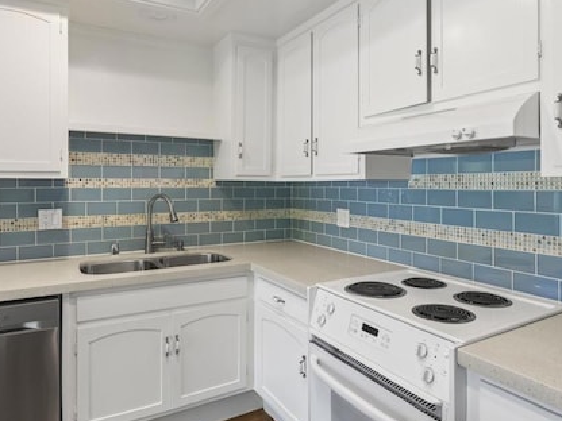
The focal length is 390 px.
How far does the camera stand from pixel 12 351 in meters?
1.70

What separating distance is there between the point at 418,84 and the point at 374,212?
0.89m

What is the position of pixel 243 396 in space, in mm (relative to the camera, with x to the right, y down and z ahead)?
(-219, 1099, 2421)

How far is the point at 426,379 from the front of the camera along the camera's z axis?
116 centimetres

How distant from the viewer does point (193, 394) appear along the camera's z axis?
2139 millimetres

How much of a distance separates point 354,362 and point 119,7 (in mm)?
2022

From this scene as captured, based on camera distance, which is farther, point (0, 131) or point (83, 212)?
point (83, 212)

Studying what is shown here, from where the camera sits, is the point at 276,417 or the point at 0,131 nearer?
the point at 0,131

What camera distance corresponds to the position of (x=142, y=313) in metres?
1.98

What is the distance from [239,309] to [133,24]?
176 centimetres

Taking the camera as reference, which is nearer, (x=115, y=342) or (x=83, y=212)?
(x=115, y=342)

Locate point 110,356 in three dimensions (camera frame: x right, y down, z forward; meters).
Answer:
(-0.81, 0.69, 1.93)

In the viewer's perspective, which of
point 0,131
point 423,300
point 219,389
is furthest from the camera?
point 219,389

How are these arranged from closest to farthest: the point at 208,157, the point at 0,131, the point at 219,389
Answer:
the point at 0,131, the point at 219,389, the point at 208,157

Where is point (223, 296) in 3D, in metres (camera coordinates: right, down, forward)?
(-0.31, 0.46, 2.19)

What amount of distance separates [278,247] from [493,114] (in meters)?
1.75

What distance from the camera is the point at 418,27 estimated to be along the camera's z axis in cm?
152

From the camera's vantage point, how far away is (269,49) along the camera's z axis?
2.50 meters

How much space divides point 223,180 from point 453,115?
1.65m

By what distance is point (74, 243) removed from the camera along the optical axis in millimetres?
2333

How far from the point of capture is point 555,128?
1124mm

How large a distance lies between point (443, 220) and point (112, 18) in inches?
81.4

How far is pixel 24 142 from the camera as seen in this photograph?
190cm
